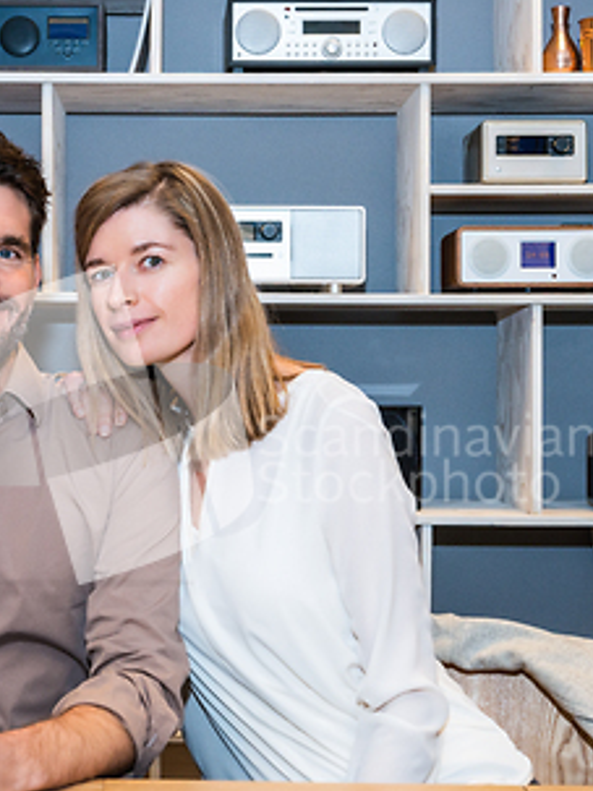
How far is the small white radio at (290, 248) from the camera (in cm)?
225.0
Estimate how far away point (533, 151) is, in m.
2.266
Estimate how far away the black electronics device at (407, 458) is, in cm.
223.2
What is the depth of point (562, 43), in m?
2.299
